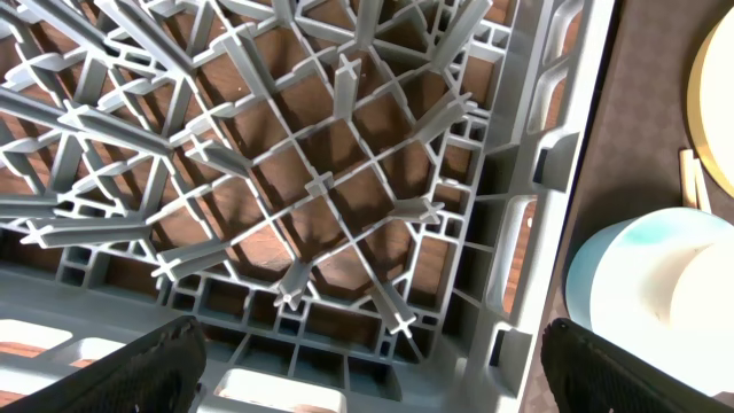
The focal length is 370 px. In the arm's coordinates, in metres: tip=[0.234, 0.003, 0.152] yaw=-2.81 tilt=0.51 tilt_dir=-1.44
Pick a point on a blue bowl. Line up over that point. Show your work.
Blue bowl: at (625, 270)
Where the gripper would land: (342, 265)
Gap right in the picture ≈ 0.158 m
Gap up in the picture ≈ 0.005 m
Picture right, in the arm's axes = (cos(yaw), sin(yaw)) = (cos(-2.81), sin(-2.81)) = (-0.946, -0.326)
Picture up, in the arm's axes = (-sin(yaw), cos(yaw)) = (0.326, -0.946)
Move = gap right * picture right + gap up * picture up = 0.158 * (-0.946, -0.326) + 0.005 * (0.326, -0.946) = (-0.148, -0.056) m
Target = tip + move = (0.234, 0.003) + (-0.148, -0.056) = (0.086, -0.053) m
Distance to move = sqrt((-0.148)^2 + (-0.056)^2) = 0.158 m
Lined up to begin with (within 0.02 m)? 0.158 >= 0.02, so no
